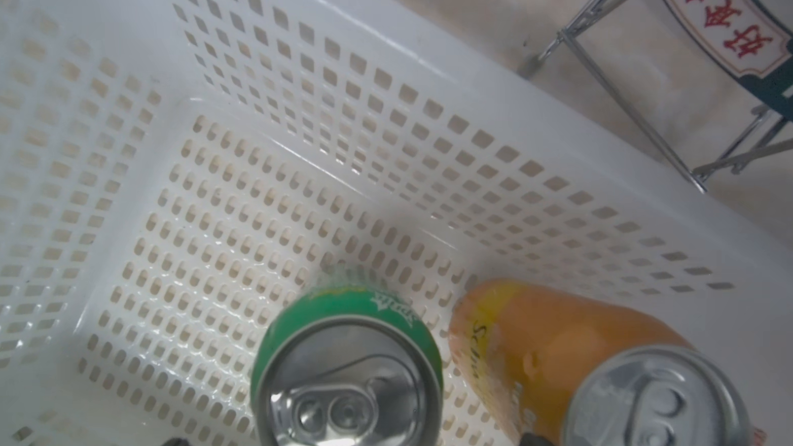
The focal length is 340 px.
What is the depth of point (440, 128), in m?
0.14
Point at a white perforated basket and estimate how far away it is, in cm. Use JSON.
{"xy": [177, 122], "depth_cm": 20.2}
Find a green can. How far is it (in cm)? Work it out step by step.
Location: (346, 397)
Edge pixels: (251, 396), (441, 396)
Size in the image = 441 - 251 = 190 px
Physical size: about 5.8 cm
Distance from the camera = focal length * physical size / size in the image = 340 * 5.8 / 190 = 10.4 cm
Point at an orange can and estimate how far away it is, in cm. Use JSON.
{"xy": [532, 338], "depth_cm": 13.2}
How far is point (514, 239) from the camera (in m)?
0.18
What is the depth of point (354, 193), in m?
0.21
